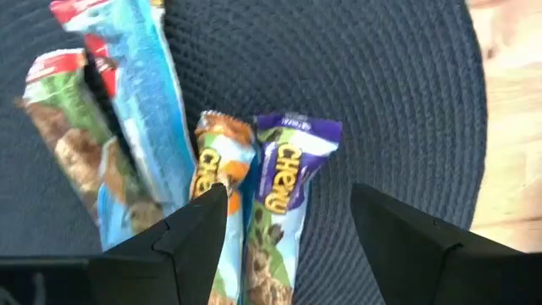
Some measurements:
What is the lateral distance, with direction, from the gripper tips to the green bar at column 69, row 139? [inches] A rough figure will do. 4 inches to the left.
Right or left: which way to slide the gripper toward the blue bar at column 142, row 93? Left.
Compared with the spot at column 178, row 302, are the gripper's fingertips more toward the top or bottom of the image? Top.
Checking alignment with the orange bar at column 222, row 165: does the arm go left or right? Left.
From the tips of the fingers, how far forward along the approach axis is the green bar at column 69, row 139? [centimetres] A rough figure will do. 2 centimetres.
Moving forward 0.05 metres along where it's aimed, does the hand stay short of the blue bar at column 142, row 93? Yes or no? No.
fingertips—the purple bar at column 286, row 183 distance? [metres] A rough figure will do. 0.02 metres.
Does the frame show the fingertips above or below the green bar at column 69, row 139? Below.
